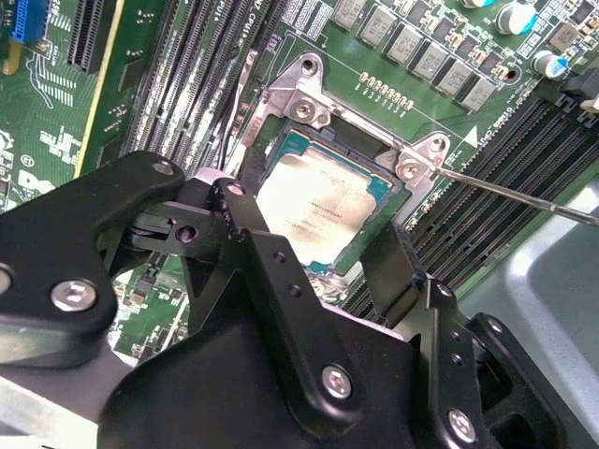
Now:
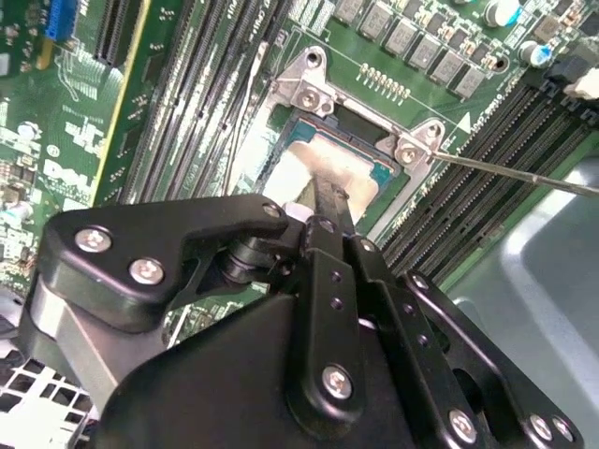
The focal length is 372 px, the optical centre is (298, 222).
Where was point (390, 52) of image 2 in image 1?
[393, 61]
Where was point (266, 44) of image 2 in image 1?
[255, 53]
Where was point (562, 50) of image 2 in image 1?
[579, 60]
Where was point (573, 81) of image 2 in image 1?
[592, 97]
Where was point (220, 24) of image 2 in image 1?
[206, 28]
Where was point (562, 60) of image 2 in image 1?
[579, 72]
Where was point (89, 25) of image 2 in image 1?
[62, 27]
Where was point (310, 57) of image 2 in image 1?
[305, 64]
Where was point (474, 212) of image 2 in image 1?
[479, 231]
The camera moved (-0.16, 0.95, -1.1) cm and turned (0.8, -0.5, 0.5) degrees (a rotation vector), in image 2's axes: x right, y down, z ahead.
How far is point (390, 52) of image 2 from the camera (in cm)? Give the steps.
In image 1: (393, 61)
Lens distortion: small
Corrected for the turn = (393, 61) rotated by (-0.8, 0.5, -0.5) degrees = (395, 66)
Shift in y = 66 - 52 = 14 px
Pixels from centre = 66 - 222 = -156 px
Depth = (focal length * move down - pixels from centre * move ahead) / shift = (372 * 0.95 - (-156) * (-1.1)) / 14 = (353.4 - 171.6) / 14 = 181.8 / 14 = 13.0 cm
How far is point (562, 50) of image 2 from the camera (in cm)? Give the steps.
In image 1: (579, 60)
Lens distortion: small
Corrected for the turn = (579, 60) rotated by (-0.8, 0.5, -0.5) degrees = (581, 63)
Shift in x = 581 - 562 = 19 px
Pixels from centre = 581 - 298 = 283 px
Depth = (focal length * move right - pixels from centre * move ahead) / shift = (372 * (-0.16) - 283 * (-1.1)) / 19 = (-59.52 - (-311.3)) / 19 = 251.78 / 19 = 13.3 cm
